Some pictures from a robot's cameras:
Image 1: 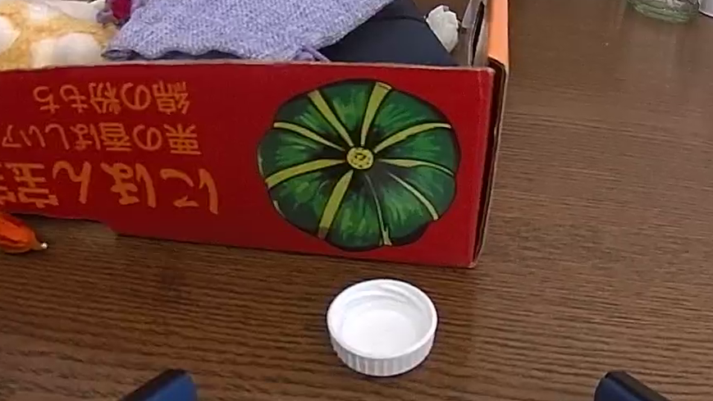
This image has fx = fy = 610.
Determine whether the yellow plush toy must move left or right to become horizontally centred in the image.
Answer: right
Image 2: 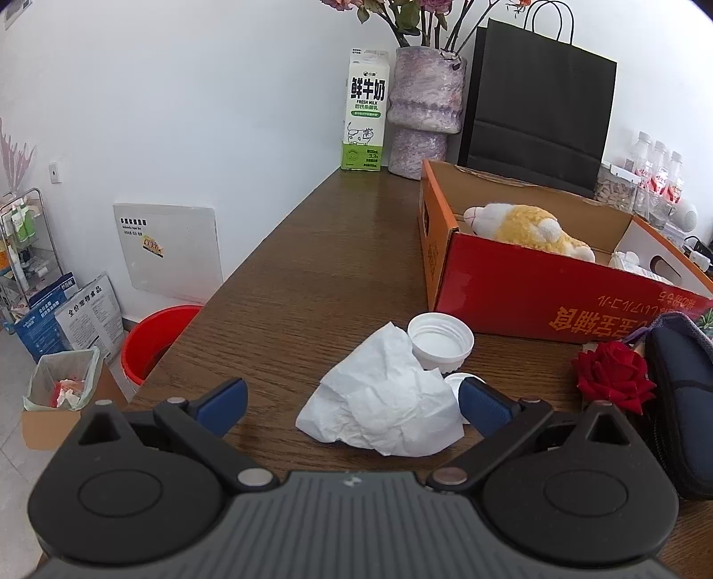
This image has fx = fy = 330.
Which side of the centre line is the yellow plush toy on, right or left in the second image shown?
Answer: right
